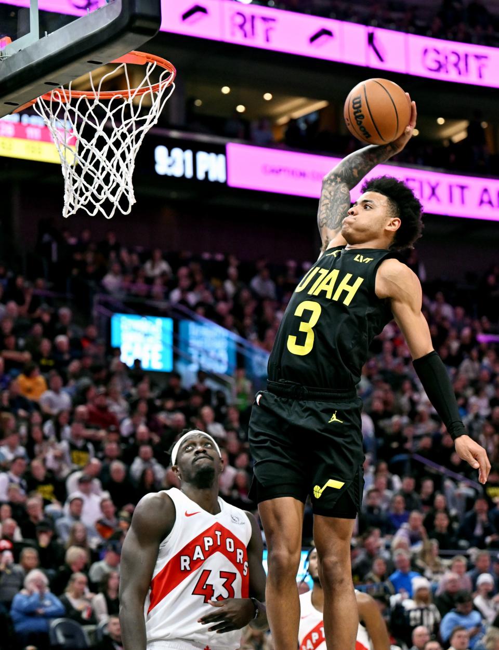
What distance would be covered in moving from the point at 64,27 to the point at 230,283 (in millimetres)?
15041

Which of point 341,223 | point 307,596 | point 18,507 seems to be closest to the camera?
point 341,223

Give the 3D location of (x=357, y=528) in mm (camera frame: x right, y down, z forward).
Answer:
(1353, 2538, 14078)

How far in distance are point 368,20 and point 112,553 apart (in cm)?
1655

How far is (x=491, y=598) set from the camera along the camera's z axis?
12727mm

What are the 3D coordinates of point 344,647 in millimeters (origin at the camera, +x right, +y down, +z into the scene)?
(390, 1319, 4605)

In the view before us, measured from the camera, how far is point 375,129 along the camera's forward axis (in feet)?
17.7

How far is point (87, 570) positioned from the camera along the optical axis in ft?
35.6

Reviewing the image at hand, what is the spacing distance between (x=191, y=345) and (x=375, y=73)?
336 inches

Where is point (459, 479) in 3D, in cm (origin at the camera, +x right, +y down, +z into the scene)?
(321, 235, 1719)

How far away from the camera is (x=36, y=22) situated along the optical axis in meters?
5.67

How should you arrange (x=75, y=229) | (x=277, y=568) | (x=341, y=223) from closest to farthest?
(x=277, y=568)
(x=341, y=223)
(x=75, y=229)

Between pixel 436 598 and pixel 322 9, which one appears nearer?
pixel 436 598

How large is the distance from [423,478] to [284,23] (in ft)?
34.8

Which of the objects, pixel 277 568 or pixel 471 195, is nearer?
pixel 277 568

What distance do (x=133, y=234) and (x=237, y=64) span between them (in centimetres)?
429

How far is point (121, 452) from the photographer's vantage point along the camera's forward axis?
13664 millimetres

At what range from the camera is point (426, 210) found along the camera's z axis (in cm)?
2394

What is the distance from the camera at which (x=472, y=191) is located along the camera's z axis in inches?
975

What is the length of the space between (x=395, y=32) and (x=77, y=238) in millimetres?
7980

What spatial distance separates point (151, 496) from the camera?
5.56 m

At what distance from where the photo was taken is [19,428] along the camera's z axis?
13203mm

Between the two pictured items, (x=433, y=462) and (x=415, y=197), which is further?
(x=433, y=462)
